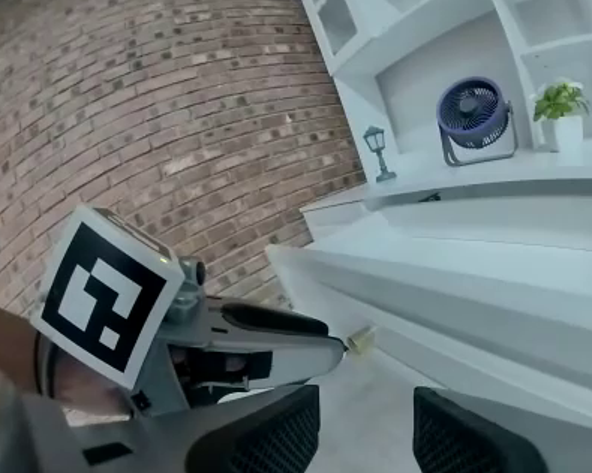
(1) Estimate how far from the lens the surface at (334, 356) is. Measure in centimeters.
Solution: 14.8 cm
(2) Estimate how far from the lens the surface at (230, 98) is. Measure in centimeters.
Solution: 92.6 cm
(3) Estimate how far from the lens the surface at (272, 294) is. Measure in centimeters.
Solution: 99.9 cm
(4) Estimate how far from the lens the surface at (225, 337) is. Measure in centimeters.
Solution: 11.8 cm
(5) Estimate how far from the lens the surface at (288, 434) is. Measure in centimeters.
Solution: 6.6 cm
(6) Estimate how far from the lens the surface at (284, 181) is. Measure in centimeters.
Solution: 101.6 cm
